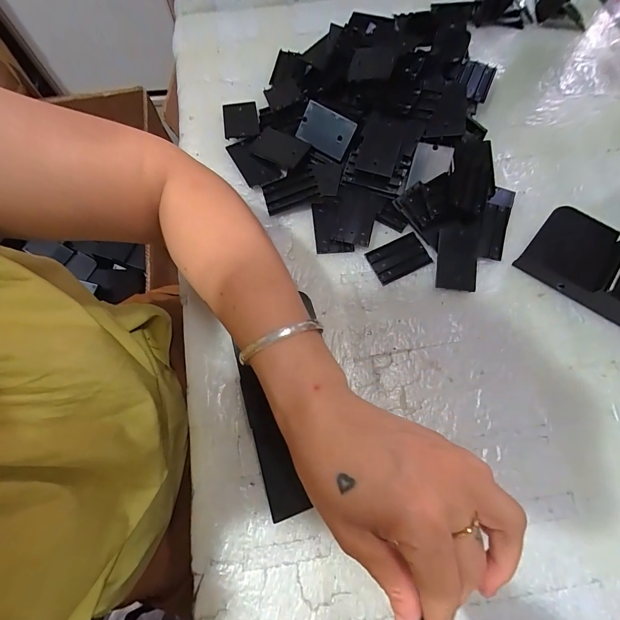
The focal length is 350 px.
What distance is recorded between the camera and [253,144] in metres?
0.360

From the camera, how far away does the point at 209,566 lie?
250 millimetres

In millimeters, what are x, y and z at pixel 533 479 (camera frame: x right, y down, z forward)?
(174, 131, 270)

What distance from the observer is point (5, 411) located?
0.174 m

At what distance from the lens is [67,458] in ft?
0.622

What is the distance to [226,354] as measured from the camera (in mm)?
297

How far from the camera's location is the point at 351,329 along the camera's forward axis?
307 mm

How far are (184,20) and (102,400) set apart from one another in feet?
1.522

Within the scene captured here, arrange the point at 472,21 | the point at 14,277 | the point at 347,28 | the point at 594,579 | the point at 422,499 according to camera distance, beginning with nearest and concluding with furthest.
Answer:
the point at 422,499
the point at 14,277
the point at 594,579
the point at 347,28
the point at 472,21

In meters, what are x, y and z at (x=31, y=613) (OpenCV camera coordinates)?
(-0.125, 0.136, 0.156)

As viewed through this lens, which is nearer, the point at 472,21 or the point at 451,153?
the point at 451,153

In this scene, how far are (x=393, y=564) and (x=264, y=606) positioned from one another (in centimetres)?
13.6

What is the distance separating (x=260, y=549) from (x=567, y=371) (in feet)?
0.947

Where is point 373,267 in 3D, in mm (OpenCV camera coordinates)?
(59, -40, 324)

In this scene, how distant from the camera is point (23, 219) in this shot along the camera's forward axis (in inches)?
7.75

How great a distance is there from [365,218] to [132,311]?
0.271 m

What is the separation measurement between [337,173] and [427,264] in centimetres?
12.5

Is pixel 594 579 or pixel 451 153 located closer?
pixel 594 579

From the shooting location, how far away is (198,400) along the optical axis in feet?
0.947

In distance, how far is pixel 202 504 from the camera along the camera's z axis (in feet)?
0.867

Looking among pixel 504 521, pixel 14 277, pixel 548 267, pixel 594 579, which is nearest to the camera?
pixel 504 521

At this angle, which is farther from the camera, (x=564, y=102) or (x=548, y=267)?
(x=564, y=102)

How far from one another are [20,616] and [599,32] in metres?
0.728
